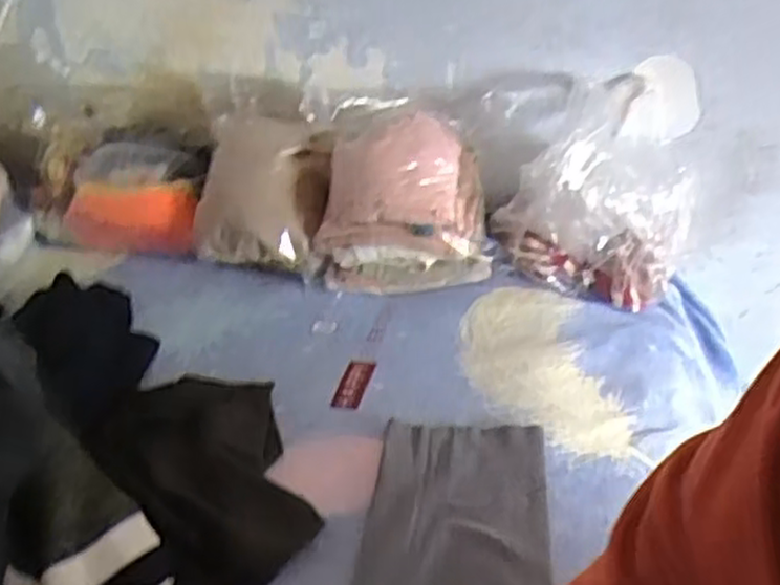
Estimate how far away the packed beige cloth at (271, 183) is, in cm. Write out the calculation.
Opposite edges: (261, 116), (261, 264)
Physical span ≈ 18.1 cm
Span in pixels = 264 - 116 = 148 px
Focal length ≈ 800 px
Depth = focal length · physical span / span in pixels = 800 · 18.1 / 148 = 97.8 cm
